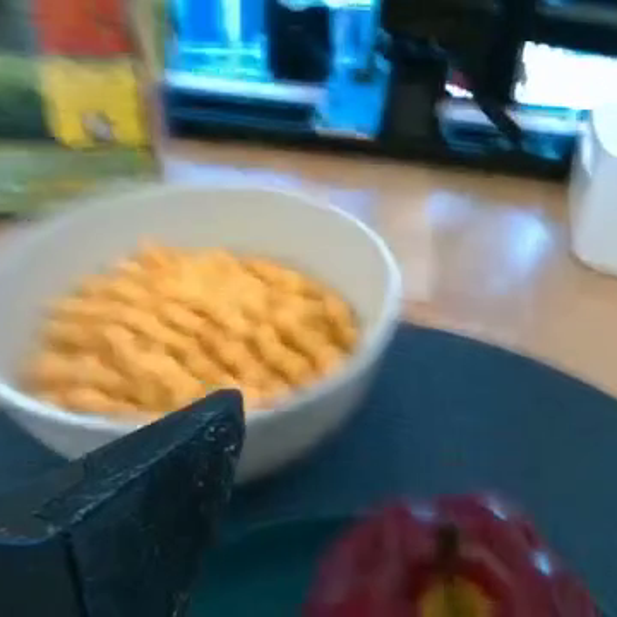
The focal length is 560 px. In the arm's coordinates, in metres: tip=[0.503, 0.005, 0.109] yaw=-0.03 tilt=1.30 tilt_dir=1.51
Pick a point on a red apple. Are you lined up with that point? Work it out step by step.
Red apple: pixel (446, 557)
Spot straight below the gripper: below the image
Offset right in the image: about 0.003 m
Offset up in the image: about -0.016 m (as if seen from straight overhead; perspective puts the point's pixel above the landing spot)
Image right, in the arm's axes = (cos(yaw), sin(yaw)) = (cos(-0.03), sin(-0.03)) = (1.000, -0.030)
Image up, in the arm's axes = (-sin(yaw), cos(yaw)) = (0.030, 1.000)
Move = offset right * image right + offset up * image up = 0.003 * (1.000, -0.030) + (-0.016) * (0.030, 1.000) = (0.003, -0.016) m
New position = tip + move = (0.503, 0.005) + (0.003, -0.016) = (0.506, -0.011) m
Distance to move = sqrt(0.003^2 + (-0.016)^2) = 0.016 m
Lined up (within 0.02 m)? 0.016 < 0.02, so yes
